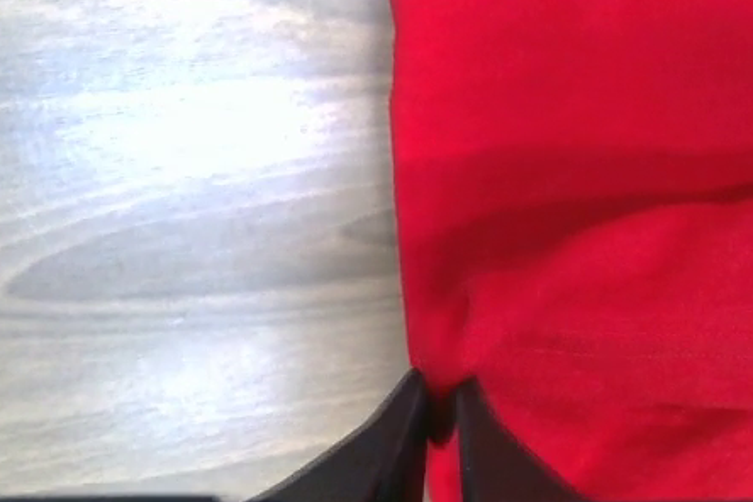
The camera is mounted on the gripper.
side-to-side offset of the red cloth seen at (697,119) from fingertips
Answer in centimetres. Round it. 7 centimetres right.
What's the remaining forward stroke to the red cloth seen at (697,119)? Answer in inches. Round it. ~3 inches.
